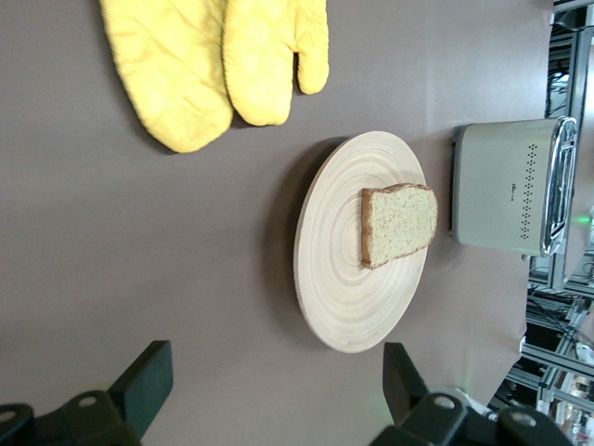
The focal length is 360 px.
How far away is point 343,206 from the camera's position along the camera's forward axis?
47.5cm

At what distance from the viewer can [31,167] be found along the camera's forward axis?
249 millimetres

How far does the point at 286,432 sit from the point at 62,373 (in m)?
0.300

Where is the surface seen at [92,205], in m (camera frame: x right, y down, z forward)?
(-0.162, -0.017, 0.279)

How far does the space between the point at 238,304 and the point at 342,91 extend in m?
0.295

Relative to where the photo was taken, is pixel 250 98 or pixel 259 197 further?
pixel 259 197

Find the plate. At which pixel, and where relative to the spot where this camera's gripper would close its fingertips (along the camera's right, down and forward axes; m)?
[343,279], offset (0.071, 0.010, 0.333)

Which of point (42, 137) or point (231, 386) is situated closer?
point (42, 137)

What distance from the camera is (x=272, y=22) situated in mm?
339

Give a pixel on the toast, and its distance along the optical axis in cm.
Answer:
(399,223), 52.8 cm

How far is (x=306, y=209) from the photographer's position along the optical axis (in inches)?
15.24

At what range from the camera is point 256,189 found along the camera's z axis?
1.272 feet

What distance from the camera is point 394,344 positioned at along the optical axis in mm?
146

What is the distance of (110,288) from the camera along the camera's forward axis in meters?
0.296

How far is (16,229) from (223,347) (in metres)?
0.218

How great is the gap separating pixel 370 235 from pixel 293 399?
0.794 feet

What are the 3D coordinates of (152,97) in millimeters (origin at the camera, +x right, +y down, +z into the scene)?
(-117, -103, 285)

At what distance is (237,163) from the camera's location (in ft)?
1.201
